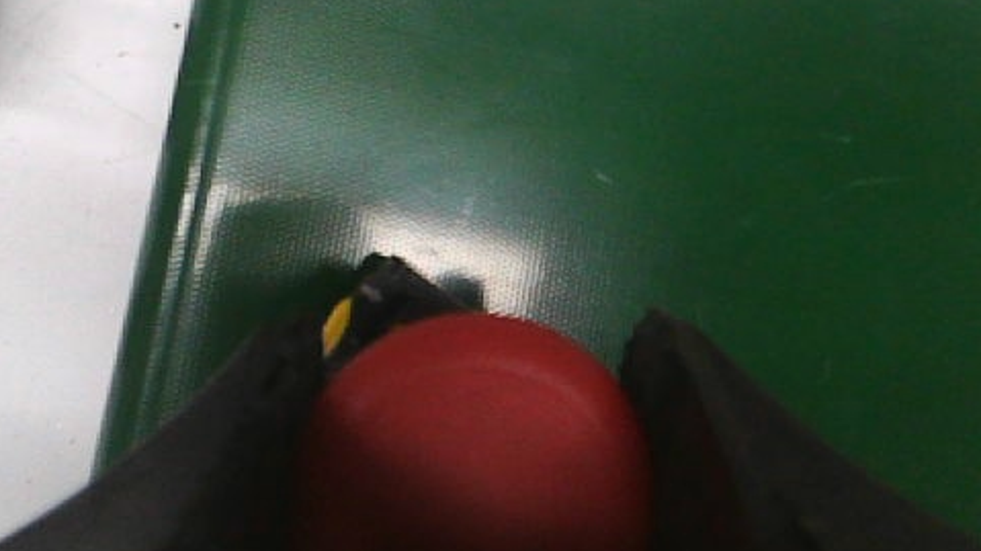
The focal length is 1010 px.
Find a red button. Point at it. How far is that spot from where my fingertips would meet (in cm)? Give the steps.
Where the fingertips would meet: at (471, 450), depth ≈ 11.6 cm
Red button: at (470, 531), depth ≈ 10.1 cm
Ahead = object depth - fingertip depth = 10.1 - 11.6 = -1.5 cm
Right of the fingertips ≈ 0.0 cm
Down from the fingertips ≈ 0.4 cm
Distance = √(ahead² + right² + down²) = √((-1.5)² + 0.0² + 0.4²) = 1.6 cm
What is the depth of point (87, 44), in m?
0.241
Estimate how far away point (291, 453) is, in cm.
9.9
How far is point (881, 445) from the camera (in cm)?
19.5
